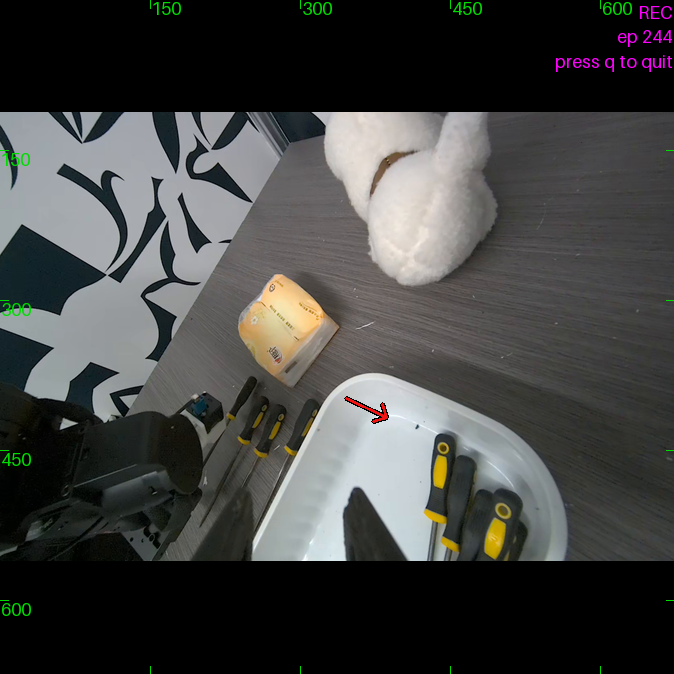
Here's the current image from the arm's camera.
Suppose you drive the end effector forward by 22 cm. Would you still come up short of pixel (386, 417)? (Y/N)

N.

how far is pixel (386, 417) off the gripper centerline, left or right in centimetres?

7.7 cm to the right.

